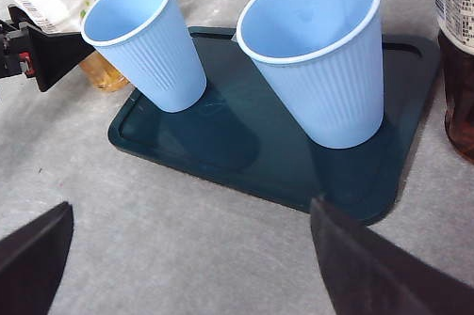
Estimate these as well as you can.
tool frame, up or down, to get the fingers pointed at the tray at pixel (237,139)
Down
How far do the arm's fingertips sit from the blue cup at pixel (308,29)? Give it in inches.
8.1 in
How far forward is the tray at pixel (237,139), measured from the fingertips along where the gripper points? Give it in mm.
213 mm
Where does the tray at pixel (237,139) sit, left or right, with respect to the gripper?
Right
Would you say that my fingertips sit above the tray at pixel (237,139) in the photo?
No
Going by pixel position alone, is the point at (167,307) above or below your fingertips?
Below
